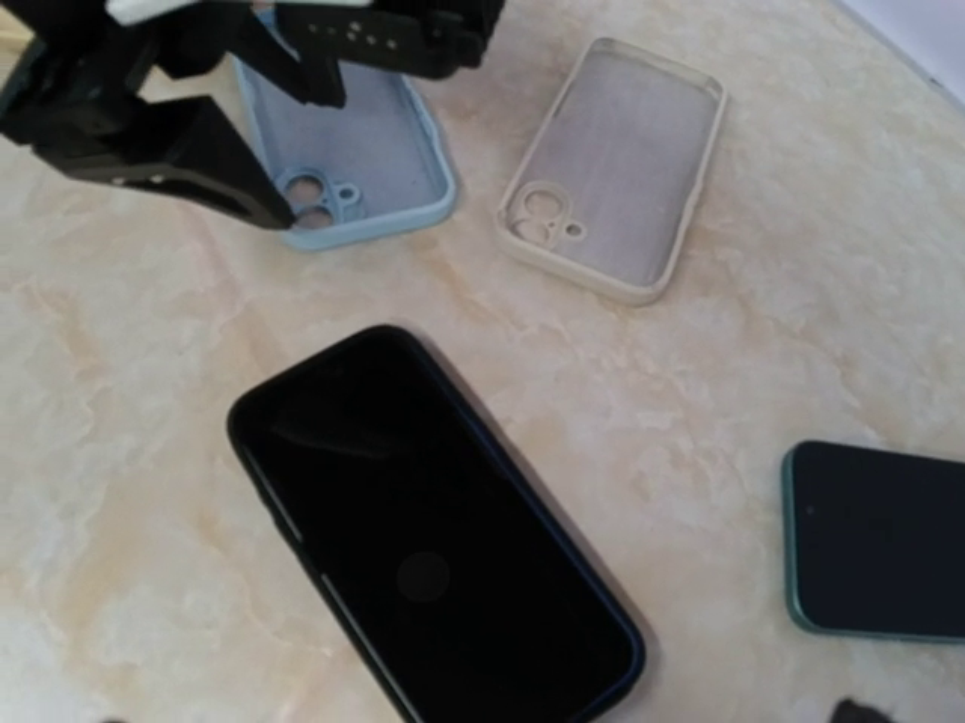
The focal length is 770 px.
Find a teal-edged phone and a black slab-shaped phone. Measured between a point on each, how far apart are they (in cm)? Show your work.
Teal-edged phone: at (872, 518), depth ≈ 25.8 cm
Black slab-shaped phone: at (474, 609), depth ≈ 23.2 cm
Gap across the image ≈ 14.6 cm
Depth gap = 25.8 - 23.2 = 2.6 cm
Total distance = sqrt(gap across the image^2 + depth gap^2) = sqrt(14.6^2 + 2.6^2) = 14.8 cm
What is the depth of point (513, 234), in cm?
31.6
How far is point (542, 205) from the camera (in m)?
0.32
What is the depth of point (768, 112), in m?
0.37
